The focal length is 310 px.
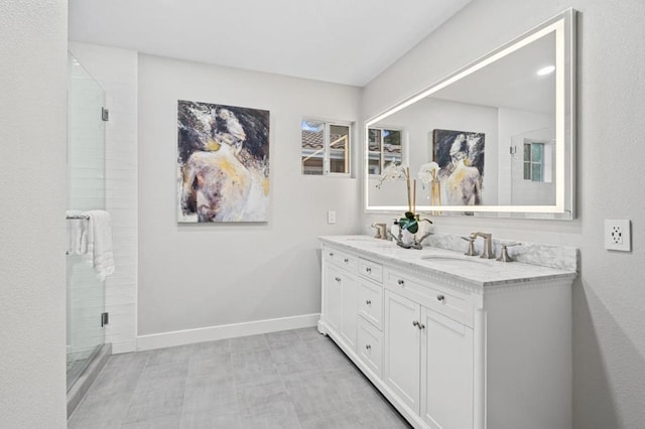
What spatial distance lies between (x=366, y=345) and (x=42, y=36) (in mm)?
2230

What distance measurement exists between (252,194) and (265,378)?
1581 millimetres

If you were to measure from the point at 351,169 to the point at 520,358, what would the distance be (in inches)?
98.3

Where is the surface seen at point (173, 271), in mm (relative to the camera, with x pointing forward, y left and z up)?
(2816, 1335, -511)

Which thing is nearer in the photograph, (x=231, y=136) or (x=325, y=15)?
(x=325, y=15)

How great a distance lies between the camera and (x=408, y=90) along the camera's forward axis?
8.75 feet

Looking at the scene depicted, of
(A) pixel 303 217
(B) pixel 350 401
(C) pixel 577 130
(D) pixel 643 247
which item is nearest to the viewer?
(D) pixel 643 247

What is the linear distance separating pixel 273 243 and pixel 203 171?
3.10 ft

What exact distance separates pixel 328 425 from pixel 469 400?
0.83 meters

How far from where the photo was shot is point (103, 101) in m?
2.58

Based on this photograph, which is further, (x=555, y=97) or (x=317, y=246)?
(x=317, y=246)

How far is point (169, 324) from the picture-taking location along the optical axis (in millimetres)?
2799

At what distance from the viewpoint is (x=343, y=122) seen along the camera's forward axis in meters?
3.48

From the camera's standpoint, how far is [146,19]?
224 cm

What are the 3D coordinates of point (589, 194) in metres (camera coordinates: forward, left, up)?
(1.42, -1.20, 0.09)

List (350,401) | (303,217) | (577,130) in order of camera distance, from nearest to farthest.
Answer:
(577,130), (350,401), (303,217)

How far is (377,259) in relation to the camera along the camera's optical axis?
6.79ft

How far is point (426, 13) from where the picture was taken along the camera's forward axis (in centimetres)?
215

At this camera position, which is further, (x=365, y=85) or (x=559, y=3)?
(x=365, y=85)

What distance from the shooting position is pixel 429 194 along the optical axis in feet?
8.03

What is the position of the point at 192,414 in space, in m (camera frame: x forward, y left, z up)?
(1.85, 0.76, -1.18)

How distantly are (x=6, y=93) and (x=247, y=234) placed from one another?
238cm

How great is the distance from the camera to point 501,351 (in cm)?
129
